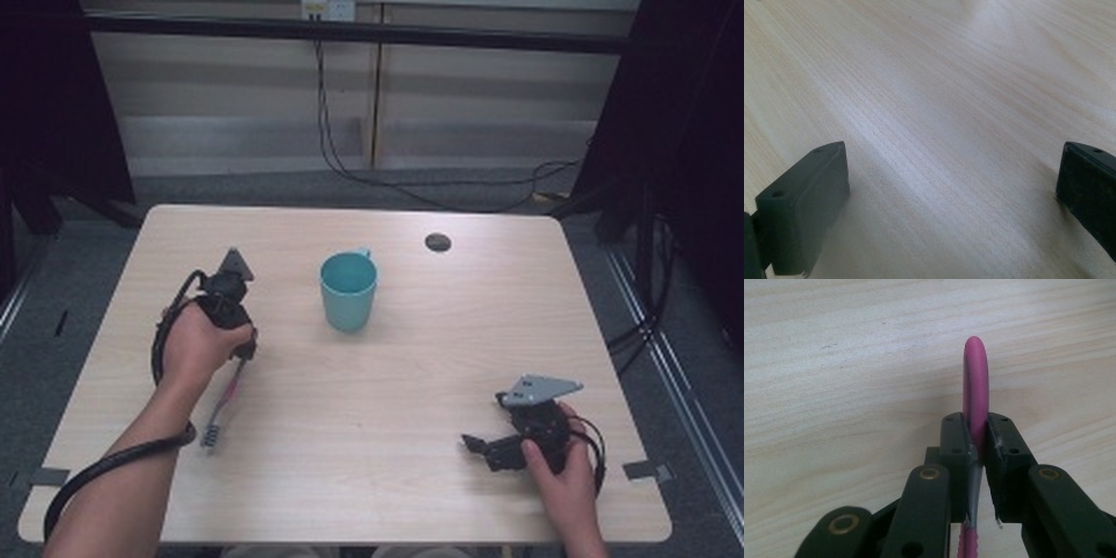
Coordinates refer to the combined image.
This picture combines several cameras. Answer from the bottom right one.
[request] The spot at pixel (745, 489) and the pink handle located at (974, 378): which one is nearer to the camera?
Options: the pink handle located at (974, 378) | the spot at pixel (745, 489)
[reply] the pink handle located at (974, 378)
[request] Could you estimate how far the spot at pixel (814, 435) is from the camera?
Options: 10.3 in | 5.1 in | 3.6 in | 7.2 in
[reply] 5.1 in
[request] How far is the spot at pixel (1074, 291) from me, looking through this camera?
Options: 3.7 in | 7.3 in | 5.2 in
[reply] 5.2 in
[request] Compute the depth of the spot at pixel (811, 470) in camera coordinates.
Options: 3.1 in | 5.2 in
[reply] 5.2 in
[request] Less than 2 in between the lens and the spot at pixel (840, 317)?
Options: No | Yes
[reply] No
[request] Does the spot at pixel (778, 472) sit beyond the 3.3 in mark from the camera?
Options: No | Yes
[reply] Yes
